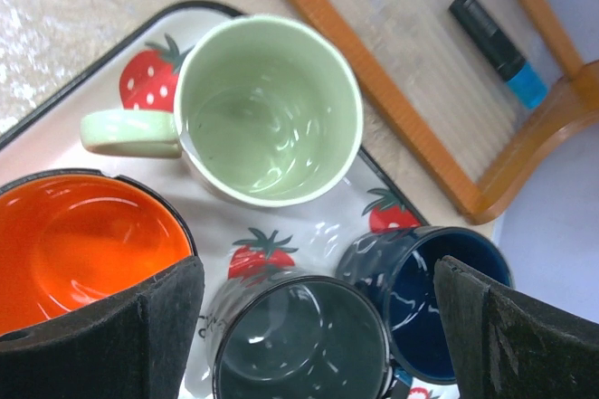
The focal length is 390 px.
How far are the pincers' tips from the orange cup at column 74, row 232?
About 15.8 centimetres
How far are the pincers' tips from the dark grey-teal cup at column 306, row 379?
About 13.5 centimetres
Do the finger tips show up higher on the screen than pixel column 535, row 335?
Yes
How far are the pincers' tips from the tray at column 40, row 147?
About 17.8 centimetres
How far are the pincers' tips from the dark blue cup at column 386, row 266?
About 7.7 centimetres
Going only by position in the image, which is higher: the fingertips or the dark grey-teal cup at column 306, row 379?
The fingertips
